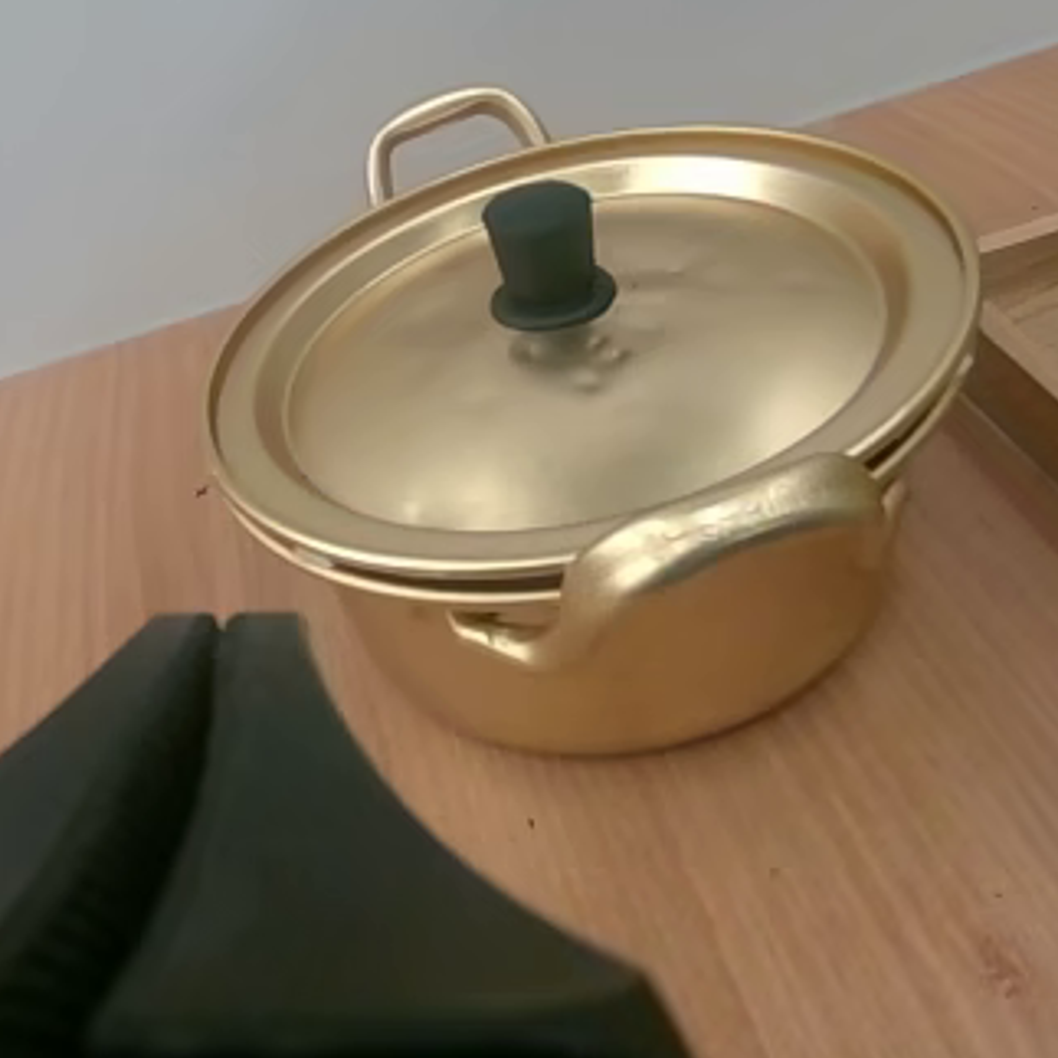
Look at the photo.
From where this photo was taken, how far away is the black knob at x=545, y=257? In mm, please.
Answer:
267 mm
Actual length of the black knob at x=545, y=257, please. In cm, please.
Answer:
3.2 cm
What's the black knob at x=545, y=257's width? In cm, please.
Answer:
2.0 cm
